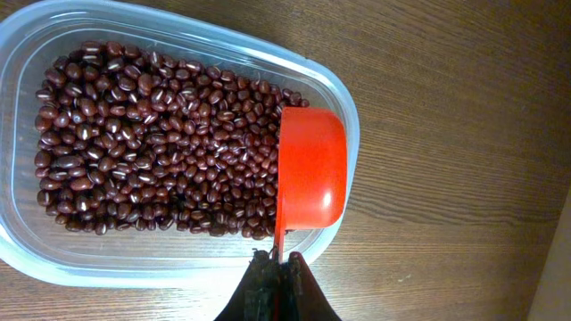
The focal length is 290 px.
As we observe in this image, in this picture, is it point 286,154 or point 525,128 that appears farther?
point 525,128

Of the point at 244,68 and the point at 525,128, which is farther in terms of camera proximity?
the point at 525,128

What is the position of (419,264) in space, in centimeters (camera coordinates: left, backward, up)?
(-14.8, -31.1, -11.3)

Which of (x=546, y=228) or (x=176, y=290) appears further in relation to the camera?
(x=546, y=228)

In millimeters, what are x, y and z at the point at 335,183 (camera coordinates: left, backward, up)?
(-21, -116, -9)

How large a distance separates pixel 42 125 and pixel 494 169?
409 mm

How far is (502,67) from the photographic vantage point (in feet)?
1.02

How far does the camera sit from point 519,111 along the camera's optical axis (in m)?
0.33

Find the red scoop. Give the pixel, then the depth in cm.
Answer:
(312,169), 11.5 cm

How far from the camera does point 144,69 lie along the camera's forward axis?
139 millimetres

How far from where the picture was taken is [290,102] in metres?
0.17

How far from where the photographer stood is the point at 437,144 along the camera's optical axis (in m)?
0.29

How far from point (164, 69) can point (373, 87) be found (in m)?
0.18

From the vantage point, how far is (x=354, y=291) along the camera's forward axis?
0.28 m

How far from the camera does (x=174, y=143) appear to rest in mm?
150

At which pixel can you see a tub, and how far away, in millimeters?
[178, 264], 211 millimeters

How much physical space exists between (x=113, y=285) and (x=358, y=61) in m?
0.23

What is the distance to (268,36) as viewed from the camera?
0.21 m

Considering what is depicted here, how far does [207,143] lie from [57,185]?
0.07 m
